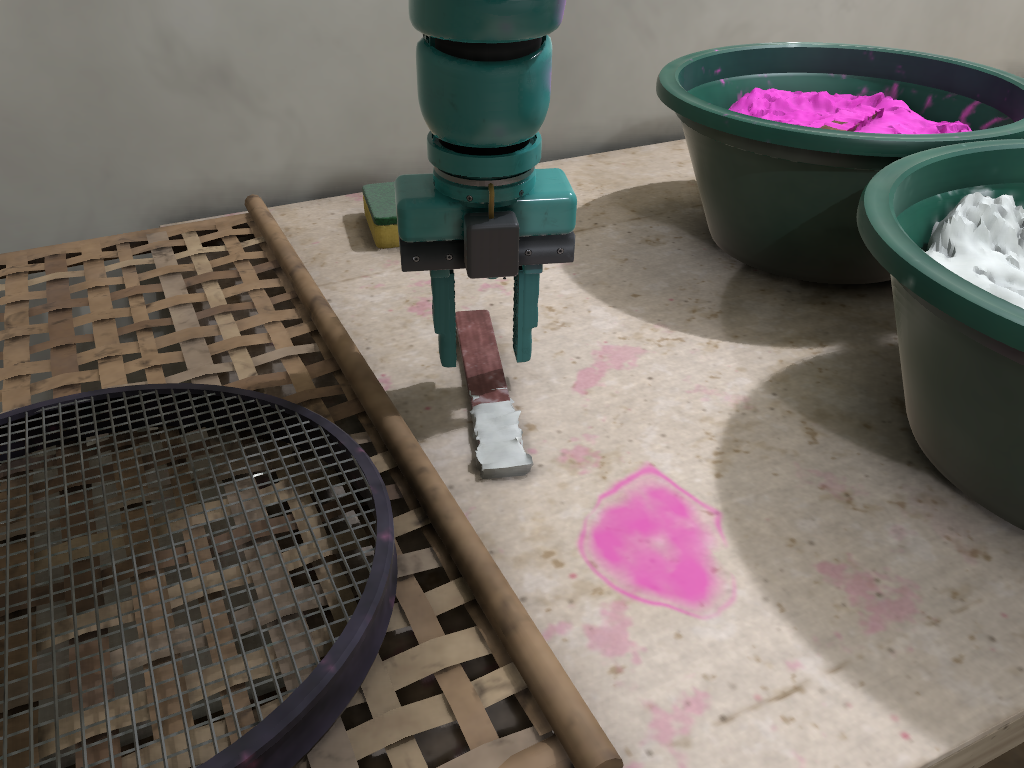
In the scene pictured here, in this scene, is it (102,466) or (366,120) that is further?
(366,120)

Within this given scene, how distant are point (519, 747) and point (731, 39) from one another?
96.5cm

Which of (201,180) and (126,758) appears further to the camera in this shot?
(201,180)

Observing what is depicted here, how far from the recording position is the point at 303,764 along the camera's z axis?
35.3 centimetres

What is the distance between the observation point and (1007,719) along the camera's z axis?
1.292ft

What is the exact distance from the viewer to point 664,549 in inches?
19.05

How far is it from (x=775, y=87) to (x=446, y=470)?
1.947ft

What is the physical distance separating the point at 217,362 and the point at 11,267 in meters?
0.24

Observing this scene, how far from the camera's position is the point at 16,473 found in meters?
0.51

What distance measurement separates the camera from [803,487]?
20.81 inches

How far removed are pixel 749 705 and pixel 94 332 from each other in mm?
527

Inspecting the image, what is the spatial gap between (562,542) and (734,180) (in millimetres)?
388

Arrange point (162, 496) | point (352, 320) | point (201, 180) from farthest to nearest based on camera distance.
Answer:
point (201, 180) > point (352, 320) > point (162, 496)

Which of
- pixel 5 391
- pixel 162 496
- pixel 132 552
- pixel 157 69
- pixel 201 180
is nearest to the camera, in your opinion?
pixel 132 552

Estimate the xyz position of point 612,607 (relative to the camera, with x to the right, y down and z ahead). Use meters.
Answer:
(0.052, 0.117, 0.448)

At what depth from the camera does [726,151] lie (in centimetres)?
71.1

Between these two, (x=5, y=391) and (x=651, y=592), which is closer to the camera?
(x=651, y=592)

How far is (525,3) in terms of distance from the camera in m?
0.43

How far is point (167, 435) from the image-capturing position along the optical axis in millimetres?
489

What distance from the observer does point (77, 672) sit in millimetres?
353

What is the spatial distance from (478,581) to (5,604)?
0.21 meters

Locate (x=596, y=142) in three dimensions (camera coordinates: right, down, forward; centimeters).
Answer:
(10.5, -30.0, 106.6)

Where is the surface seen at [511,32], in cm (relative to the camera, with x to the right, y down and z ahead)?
(0.0, -18.0, 43.8)
